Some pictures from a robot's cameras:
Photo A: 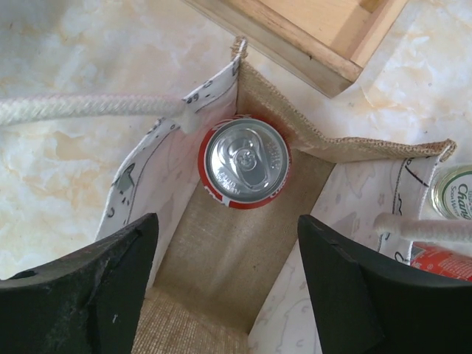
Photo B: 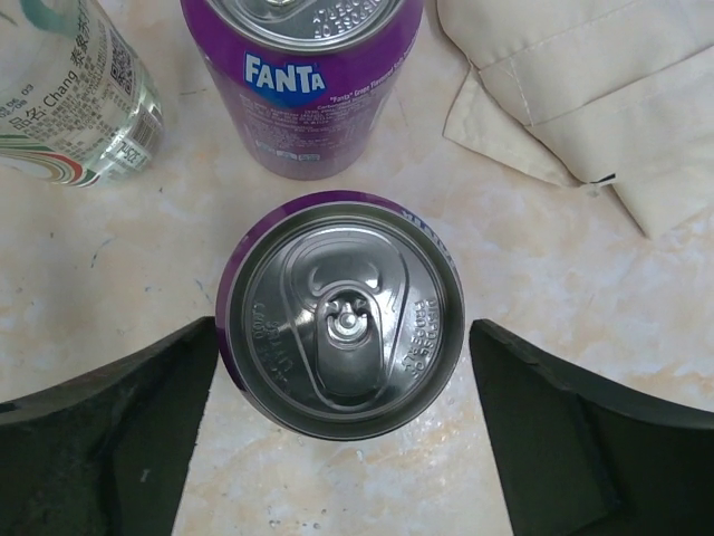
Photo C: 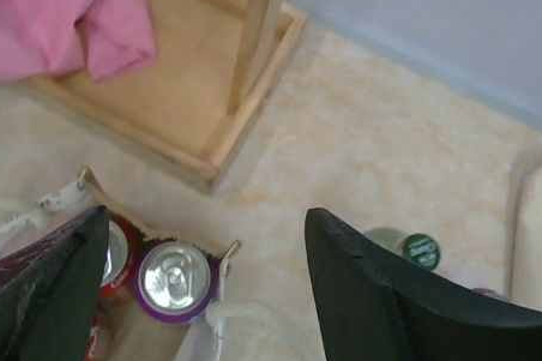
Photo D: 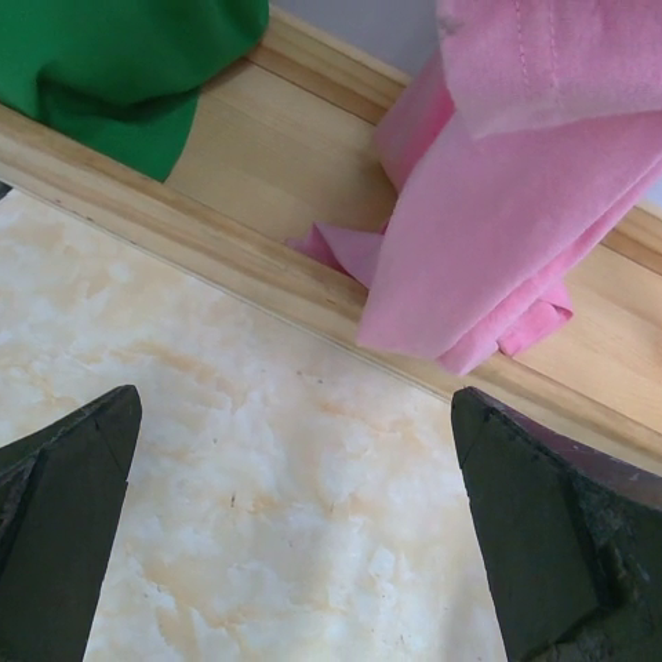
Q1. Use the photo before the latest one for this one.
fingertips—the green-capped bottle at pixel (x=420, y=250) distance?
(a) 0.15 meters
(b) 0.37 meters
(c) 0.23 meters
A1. (c)

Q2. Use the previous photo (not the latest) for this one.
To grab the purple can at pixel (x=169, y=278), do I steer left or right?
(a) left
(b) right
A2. (a)

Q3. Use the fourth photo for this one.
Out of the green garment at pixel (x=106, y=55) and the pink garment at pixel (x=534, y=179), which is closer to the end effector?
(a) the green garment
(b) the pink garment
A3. (b)

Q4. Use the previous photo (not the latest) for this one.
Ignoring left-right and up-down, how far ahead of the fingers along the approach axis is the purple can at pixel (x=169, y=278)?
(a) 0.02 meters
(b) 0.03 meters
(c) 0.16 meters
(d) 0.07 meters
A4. (d)

